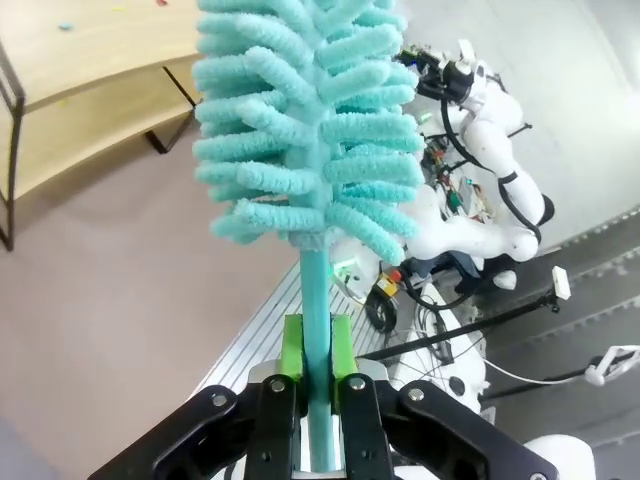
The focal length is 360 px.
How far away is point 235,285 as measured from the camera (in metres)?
0.76

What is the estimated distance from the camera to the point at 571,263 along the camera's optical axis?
3.19 m

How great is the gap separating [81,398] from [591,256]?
408.8cm

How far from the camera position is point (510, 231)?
3.317 feet

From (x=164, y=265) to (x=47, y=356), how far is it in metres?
0.29

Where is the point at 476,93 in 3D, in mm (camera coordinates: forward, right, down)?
(754, 365, -359)

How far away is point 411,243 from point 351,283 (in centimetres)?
29.0

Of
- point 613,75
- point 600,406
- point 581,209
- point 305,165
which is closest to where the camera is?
point 305,165

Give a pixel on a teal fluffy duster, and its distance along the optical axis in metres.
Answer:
[304,131], 0.099 metres

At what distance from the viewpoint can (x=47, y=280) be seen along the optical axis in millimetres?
475

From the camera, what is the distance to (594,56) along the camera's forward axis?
233.4 cm

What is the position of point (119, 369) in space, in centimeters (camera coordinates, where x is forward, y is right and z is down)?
(51.7, -33.7, 20.6)

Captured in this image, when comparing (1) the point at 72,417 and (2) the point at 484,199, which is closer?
(1) the point at 72,417

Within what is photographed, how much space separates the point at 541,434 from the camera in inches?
83.64

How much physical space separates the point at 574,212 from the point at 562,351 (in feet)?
5.26

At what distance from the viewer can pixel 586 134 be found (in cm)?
278.0

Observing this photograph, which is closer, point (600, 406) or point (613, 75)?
point (600, 406)

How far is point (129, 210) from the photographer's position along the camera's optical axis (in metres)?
0.64
